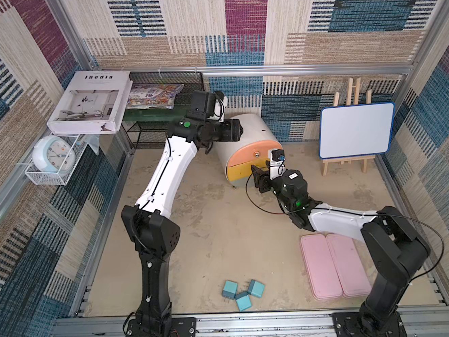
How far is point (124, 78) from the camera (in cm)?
84.7
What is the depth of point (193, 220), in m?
0.987
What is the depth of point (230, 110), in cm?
113.0
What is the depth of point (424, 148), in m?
0.944
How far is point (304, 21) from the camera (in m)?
0.844
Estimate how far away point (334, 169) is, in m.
1.131
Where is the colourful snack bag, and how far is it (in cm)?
(141, 95), 85.7 cm
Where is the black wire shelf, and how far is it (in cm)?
(138, 134), 116.8 cm
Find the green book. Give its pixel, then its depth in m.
(187, 114), 0.649 m
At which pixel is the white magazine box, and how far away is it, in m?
(98, 99), 0.775 m
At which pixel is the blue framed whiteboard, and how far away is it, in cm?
(363, 128), 102.4 cm
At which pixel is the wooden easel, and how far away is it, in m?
(357, 81), 0.971 m
